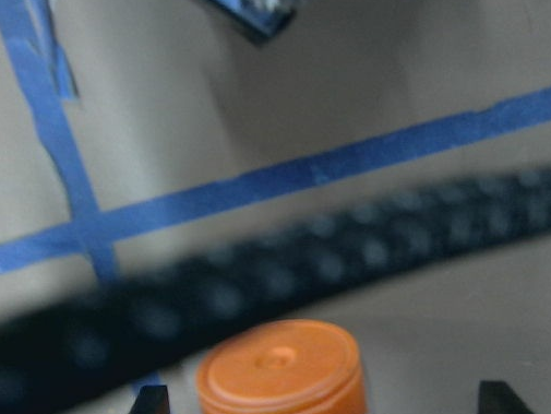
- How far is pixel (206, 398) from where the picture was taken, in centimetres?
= 14.6
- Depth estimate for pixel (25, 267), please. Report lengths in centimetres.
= 16.1
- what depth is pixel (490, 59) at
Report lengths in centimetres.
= 15.2
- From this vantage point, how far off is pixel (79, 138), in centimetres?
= 15.3
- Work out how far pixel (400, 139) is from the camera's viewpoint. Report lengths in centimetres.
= 15.5
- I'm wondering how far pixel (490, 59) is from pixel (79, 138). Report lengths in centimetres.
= 12.6
